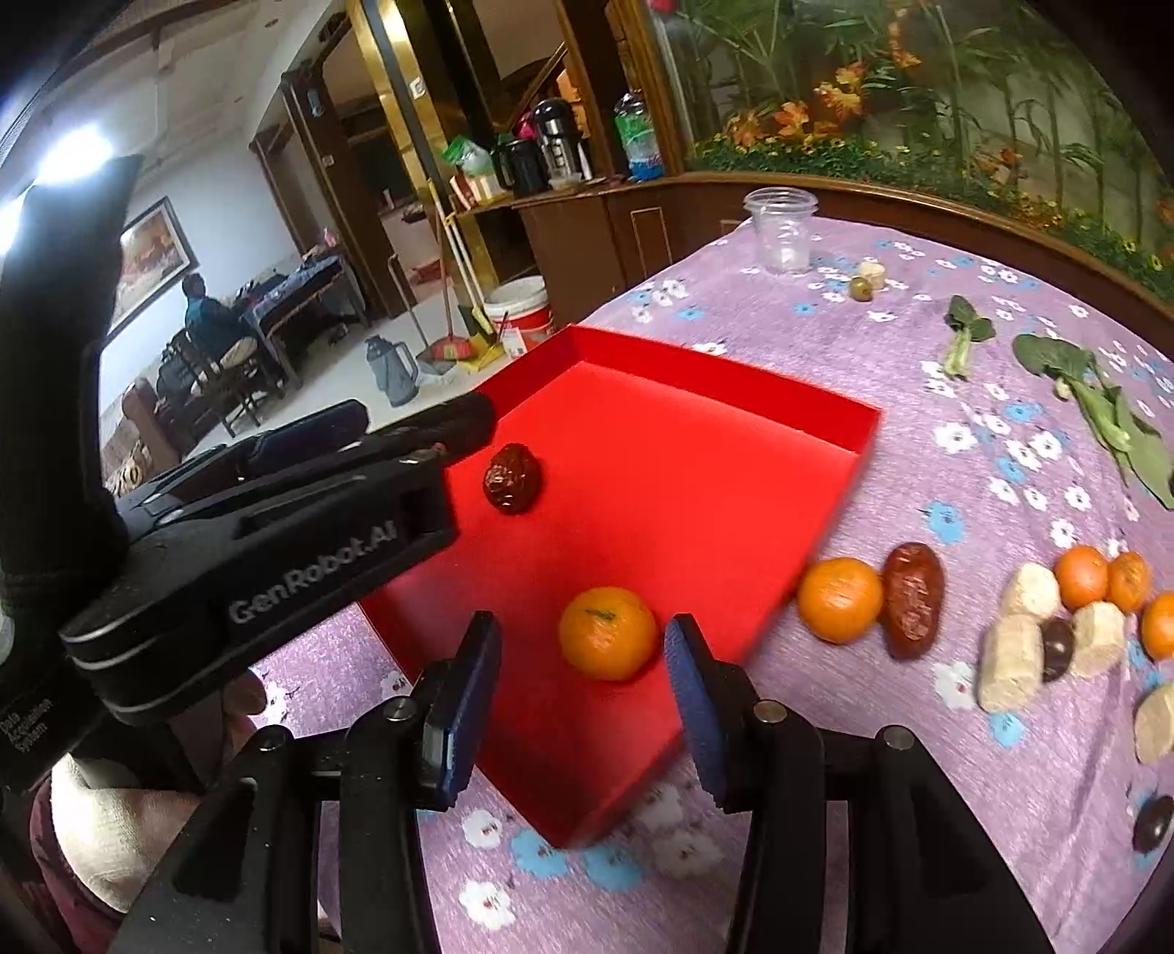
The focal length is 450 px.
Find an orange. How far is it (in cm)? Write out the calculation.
Location: (609, 634)
Endpoints: (572, 600), (642, 666)
Apparent size = √((642 - 572)² + (666 - 600)²) = 96 px
Actual size ≈ 3.6 cm
Distance = focal length × actual size / apparent size = 450 × 3.6 / 96 = 16.9 cm
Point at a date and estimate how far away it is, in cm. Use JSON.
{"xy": [915, 577], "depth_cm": 13.7}
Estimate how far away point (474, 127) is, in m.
1.463
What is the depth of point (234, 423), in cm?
281.3
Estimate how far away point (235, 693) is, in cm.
8.9
